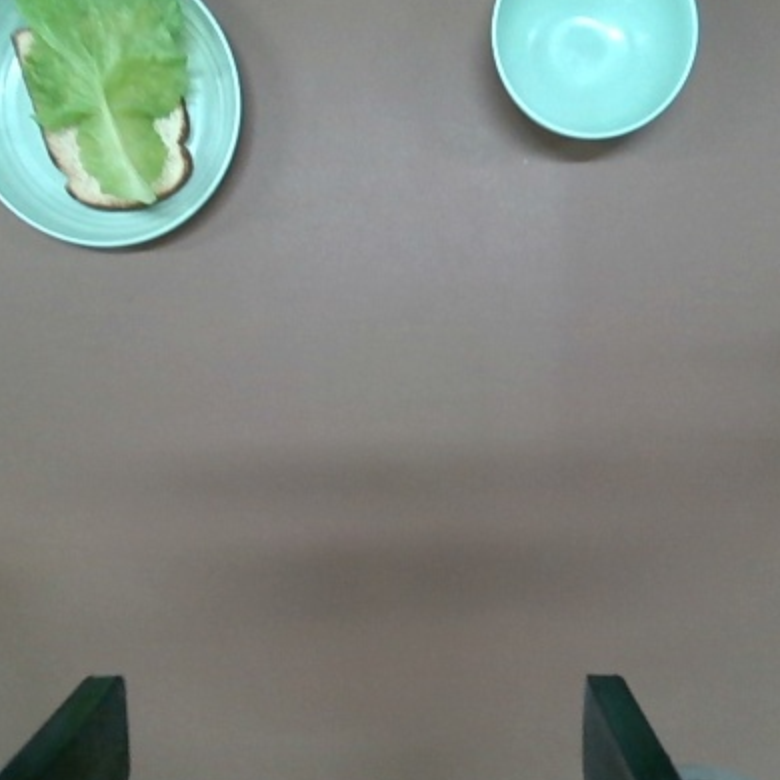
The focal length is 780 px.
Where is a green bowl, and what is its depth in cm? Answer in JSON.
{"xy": [593, 11], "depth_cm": 53.6}
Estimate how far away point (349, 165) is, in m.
0.567
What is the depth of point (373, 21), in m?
0.554
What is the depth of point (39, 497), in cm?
60.3
